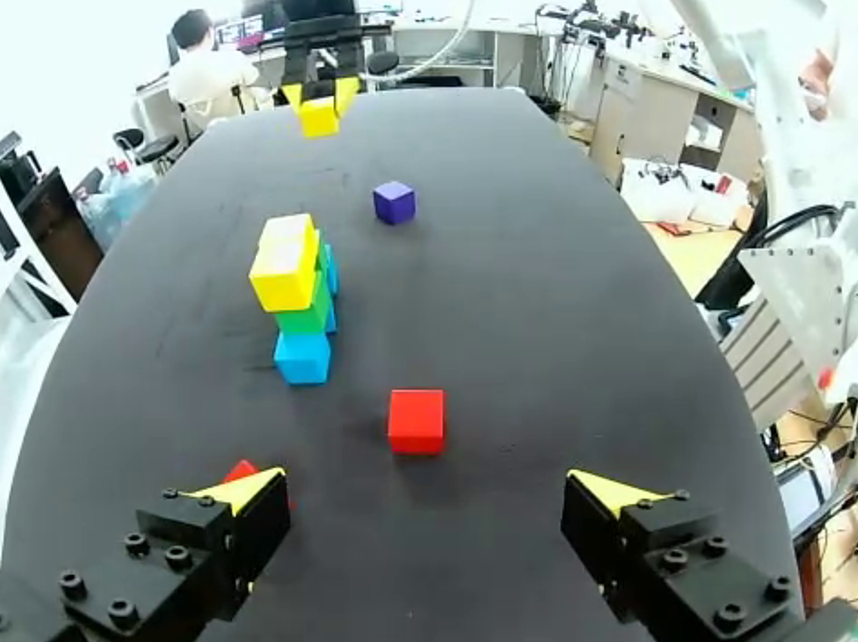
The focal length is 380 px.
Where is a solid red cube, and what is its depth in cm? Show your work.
Pixel: (416, 428)
Edge pixels: (416, 390), (416, 454)
Span in pixels = 454 − 390 = 64 px
Physical span ≈ 3.9 cm
Distance from the camera = focal length × physical span ÷ span in pixels = 380 × 3.9 ÷ 64 = 23.2 cm
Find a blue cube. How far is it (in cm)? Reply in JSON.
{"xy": [300, 354], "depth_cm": 24.1}
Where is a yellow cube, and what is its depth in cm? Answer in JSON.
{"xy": [283, 265], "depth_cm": 20.8}
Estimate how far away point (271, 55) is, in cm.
178.0
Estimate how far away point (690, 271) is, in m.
1.472
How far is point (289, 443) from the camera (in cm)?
23.4
